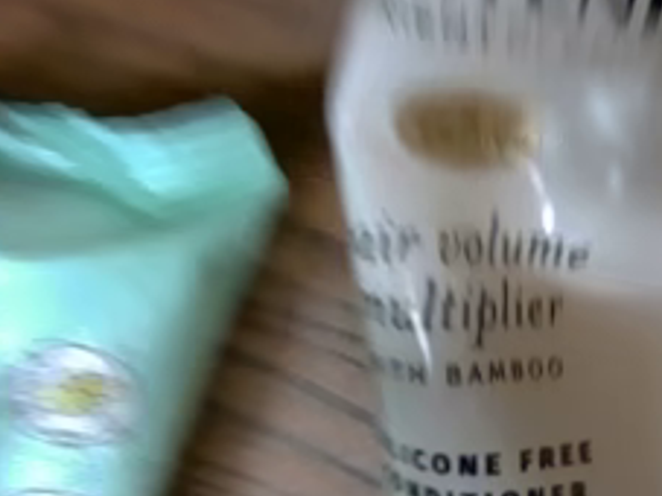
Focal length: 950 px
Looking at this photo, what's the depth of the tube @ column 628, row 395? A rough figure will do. The depth is 0.11 m.
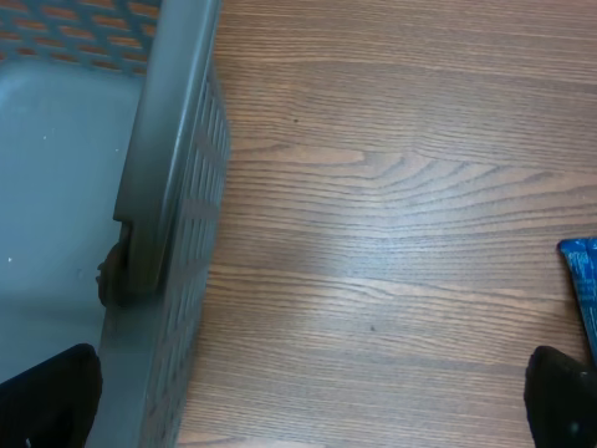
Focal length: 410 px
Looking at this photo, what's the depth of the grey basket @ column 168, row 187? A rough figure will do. The depth is 0.15 m.
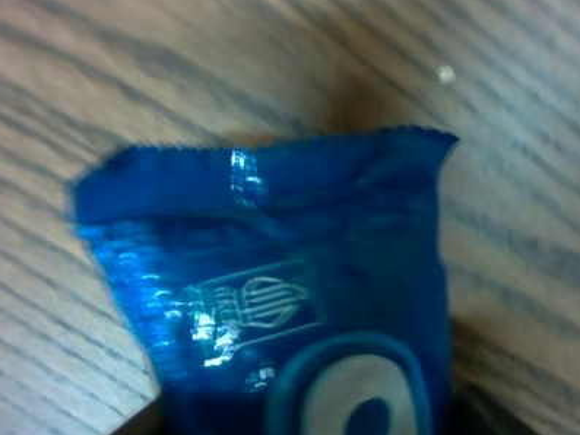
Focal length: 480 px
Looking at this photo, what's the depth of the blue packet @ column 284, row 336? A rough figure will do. The depth is 0.07 m.
